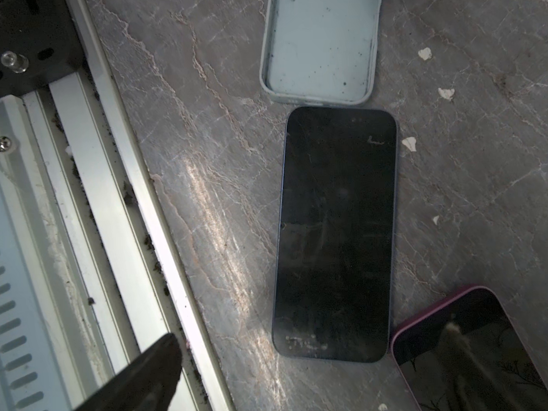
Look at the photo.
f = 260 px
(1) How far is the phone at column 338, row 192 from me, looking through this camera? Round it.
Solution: approximately 17 centimetres
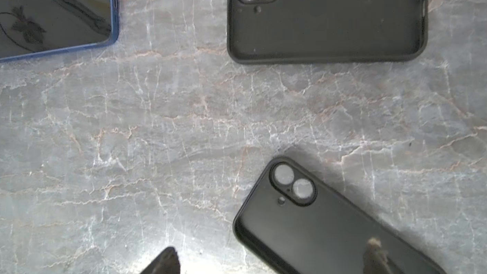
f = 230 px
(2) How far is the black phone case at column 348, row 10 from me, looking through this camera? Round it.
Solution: approximately 18 centimetres
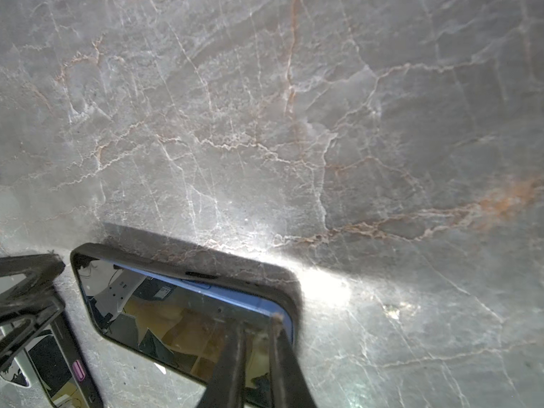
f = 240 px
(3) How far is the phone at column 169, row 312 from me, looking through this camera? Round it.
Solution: approximately 14 centimetres
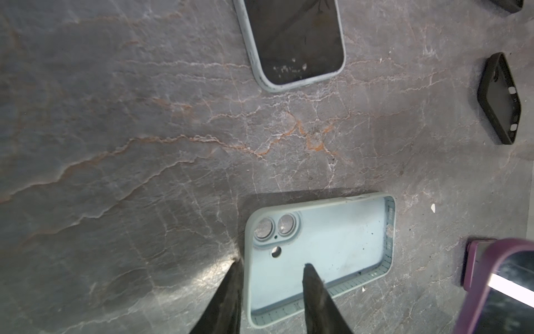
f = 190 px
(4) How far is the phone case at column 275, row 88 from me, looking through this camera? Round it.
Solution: approximately 12 centimetres
